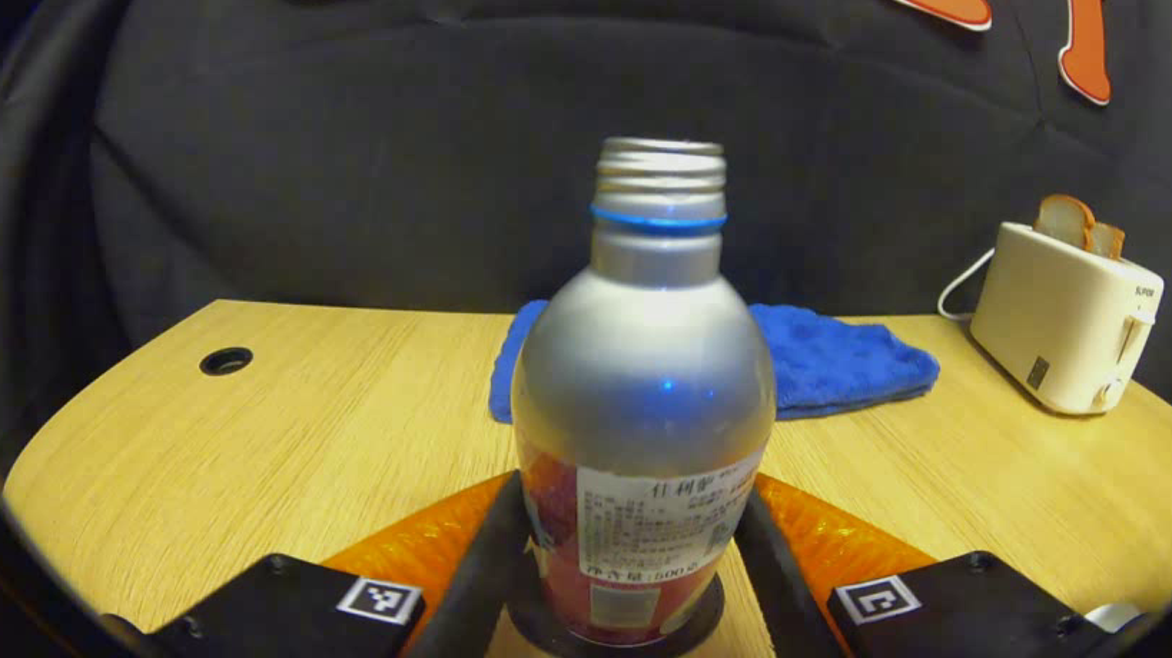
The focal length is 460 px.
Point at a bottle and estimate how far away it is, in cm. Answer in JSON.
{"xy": [643, 371], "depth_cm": 7.7}
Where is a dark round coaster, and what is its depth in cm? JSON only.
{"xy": [528, 604], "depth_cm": 13.2}
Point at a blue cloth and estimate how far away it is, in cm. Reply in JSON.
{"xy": [846, 368], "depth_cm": 29.9}
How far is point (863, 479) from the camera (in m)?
0.213
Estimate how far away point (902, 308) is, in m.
0.454
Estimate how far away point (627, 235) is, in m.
0.080
